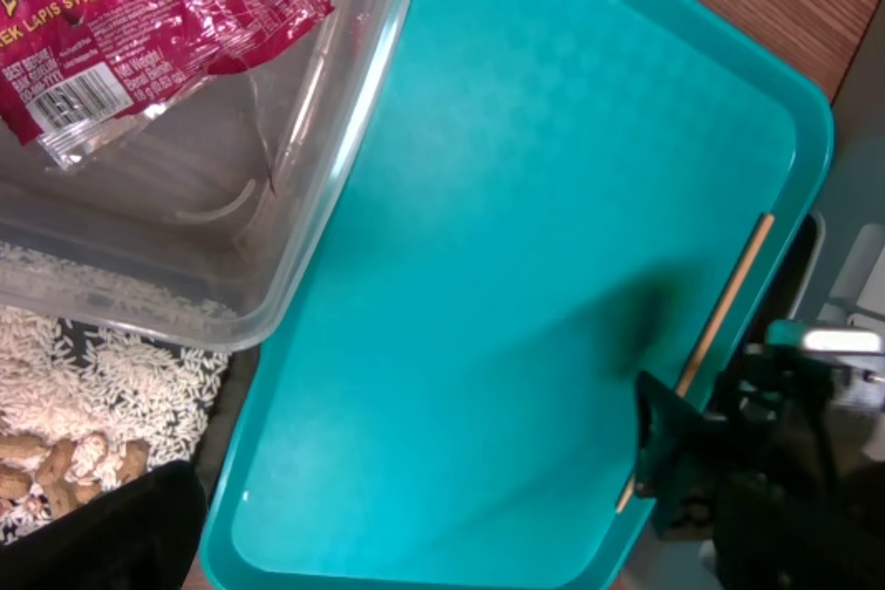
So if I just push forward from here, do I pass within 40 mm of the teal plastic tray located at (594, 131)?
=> Nope.
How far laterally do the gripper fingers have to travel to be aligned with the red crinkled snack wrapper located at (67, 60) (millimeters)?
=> left by 144
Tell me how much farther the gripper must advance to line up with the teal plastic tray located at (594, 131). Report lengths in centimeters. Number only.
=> 24.9
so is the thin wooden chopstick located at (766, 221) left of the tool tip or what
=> Nope.
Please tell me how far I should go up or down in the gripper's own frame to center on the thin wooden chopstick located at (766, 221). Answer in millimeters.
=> down by 39
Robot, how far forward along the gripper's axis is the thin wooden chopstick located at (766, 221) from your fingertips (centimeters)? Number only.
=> 27.9
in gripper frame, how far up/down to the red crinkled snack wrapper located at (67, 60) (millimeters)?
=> up by 65
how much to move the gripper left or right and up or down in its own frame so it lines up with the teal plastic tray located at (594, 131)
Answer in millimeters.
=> right by 77, up by 23
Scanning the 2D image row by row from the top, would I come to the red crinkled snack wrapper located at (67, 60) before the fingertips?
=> Yep.
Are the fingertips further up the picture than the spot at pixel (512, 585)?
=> Yep.
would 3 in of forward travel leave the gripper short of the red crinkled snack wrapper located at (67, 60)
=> Yep.
